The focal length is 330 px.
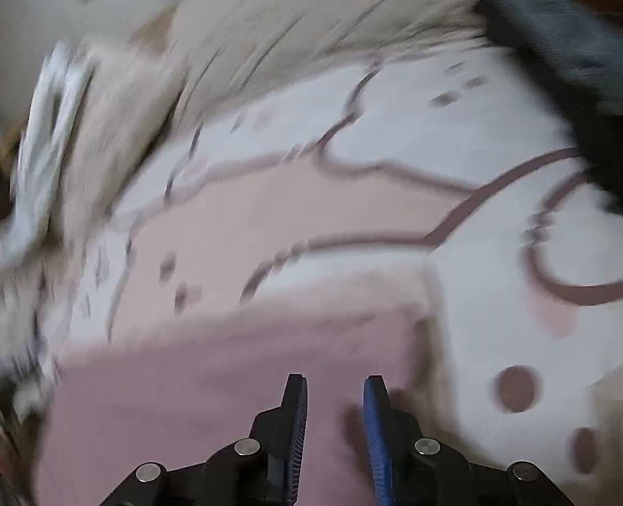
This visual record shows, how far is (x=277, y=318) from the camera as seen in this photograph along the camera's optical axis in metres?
0.209

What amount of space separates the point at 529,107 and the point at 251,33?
40.5cm

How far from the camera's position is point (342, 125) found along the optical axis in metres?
0.304

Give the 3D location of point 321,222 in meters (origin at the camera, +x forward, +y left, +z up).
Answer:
(0.241, -0.007, 0.023)

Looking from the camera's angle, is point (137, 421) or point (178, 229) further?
point (178, 229)

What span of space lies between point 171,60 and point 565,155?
0.582 meters

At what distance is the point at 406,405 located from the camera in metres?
0.144

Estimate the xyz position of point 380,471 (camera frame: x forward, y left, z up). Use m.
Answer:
(0.071, -0.018, -0.058)

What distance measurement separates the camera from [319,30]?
38.6 cm

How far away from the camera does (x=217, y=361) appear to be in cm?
21.1

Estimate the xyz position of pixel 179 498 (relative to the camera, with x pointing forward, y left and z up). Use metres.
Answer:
(0.059, 0.035, -0.059)

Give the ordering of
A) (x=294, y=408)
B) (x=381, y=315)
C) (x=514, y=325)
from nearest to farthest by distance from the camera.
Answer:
(x=294, y=408) → (x=514, y=325) → (x=381, y=315)

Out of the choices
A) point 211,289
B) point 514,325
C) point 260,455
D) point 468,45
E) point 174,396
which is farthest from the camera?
point 468,45

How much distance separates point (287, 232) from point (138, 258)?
20.7cm

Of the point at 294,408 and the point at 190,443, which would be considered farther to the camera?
the point at 190,443

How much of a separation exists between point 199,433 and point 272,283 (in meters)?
0.117

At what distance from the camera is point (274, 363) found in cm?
19.1

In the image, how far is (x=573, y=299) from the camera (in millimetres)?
130

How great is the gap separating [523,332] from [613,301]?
0.059m

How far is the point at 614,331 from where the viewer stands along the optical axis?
0.355 ft

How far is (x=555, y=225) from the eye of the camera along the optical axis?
158 millimetres

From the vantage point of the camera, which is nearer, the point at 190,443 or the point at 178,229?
the point at 190,443

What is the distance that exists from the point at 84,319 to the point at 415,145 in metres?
0.432
